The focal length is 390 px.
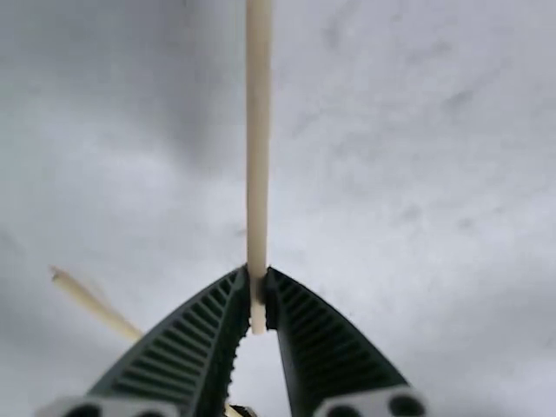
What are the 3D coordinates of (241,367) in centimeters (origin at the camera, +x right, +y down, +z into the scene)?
(-1.6, 9.7, 23.4)

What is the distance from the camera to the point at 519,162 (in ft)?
0.415

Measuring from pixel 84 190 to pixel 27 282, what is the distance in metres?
0.079

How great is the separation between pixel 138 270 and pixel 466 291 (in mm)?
146

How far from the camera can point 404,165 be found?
0.430 ft

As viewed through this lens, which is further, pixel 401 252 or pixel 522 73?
pixel 401 252

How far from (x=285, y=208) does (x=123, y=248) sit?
0.249 feet

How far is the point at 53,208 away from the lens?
16.2cm

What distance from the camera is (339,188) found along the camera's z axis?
0.140 meters

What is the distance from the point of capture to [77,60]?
0.119m

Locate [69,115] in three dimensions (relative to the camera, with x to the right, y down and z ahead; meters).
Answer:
(-0.066, -0.029, 0.132)

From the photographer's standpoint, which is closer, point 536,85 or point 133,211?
point 536,85

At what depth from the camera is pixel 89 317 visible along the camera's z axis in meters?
0.213

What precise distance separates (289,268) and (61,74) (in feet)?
0.368

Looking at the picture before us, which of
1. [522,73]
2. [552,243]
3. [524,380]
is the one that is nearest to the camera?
[522,73]

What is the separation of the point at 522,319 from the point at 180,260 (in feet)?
0.520

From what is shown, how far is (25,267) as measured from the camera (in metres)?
0.189

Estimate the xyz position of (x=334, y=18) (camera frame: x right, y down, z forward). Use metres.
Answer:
(0.017, -0.049, 0.105)

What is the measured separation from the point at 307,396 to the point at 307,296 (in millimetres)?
34

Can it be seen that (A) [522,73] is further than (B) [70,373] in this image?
No

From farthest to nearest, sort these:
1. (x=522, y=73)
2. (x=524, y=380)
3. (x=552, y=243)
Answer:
(x=524, y=380)
(x=552, y=243)
(x=522, y=73)

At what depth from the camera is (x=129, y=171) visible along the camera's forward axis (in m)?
0.145

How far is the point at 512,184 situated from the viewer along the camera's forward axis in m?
0.132
